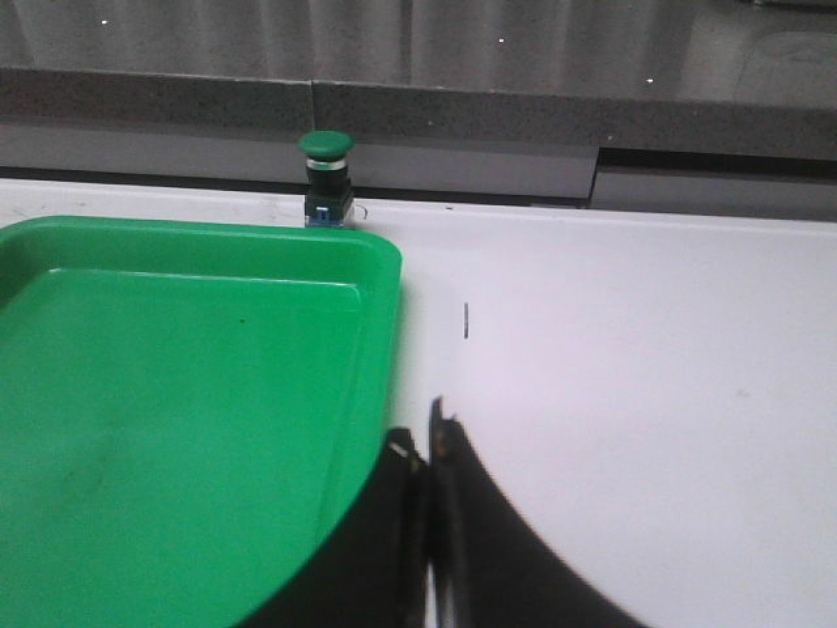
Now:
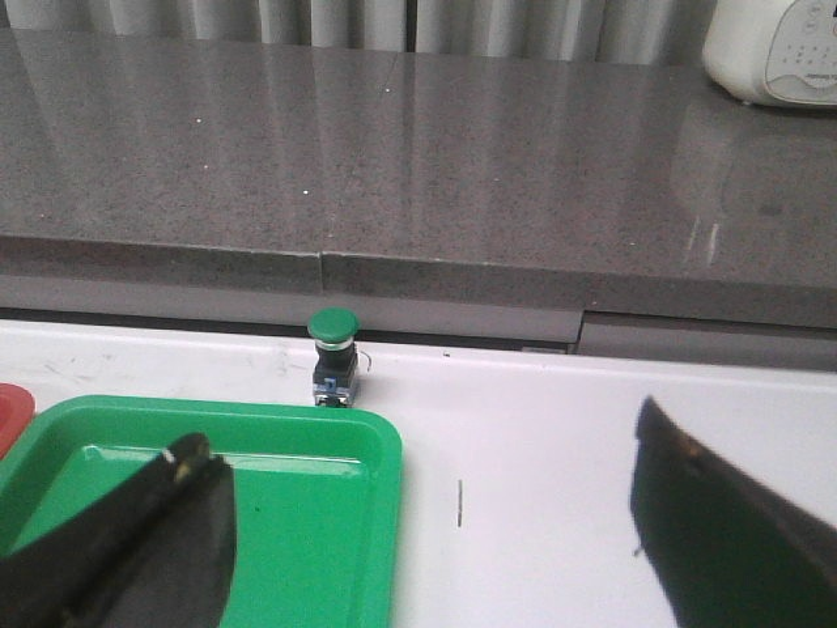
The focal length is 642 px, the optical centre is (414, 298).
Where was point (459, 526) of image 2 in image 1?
[466, 338]
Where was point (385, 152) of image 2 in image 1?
[382, 23]
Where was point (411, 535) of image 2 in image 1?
[411, 346]
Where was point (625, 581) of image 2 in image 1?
[652, 384]
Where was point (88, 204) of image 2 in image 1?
[61, 48]
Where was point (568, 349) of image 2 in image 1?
[580, 205]
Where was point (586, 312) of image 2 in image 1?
[601, 153]
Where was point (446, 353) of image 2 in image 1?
[449, 207]
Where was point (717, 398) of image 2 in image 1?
[744, 241]
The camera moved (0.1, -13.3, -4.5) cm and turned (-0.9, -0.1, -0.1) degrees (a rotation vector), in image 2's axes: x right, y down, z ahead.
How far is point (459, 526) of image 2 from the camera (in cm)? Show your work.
Same point in image 1: (466, 338)
Lens distortion: small
Without the rotation = (466, 338) rotated by (0.9, 0.1, 0.1) degrees = (467, 328)
Shift in y = 328 − 526 = -198 px
Pixels from centre = 328 − 298 = 30 px
Depth = (focal length × move down − pixels from centre × move ahead) ÷ shift = (642 × (-13.3) − 30 × (-4.5)) ÷ (-198) = (-8538.6 − (-135)) ÷ (-198) = -8403.6 ÷ (-198) = 42.4 cm
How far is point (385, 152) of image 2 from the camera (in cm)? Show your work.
Same point in image 1: (382, 23)
Lens distortion: small
Without the rotation = (382, 23) rotated by (0.9, 0.1, 0.1) degrees = (383, 11)
Shift in y = 11 − 152 = -141 px
Pixels from centre = 11 − 298 = -287 px
Depth = (focal length × move down − pixels from centre × move ahead) ÷ shift = (642 × (-13.3) − (-287) × (-4.5)) ÷ (-141) = (-8538.6 − 1291.5) ÷ (-141) = -9830.1 ÷ (-141) = 69.7 cm
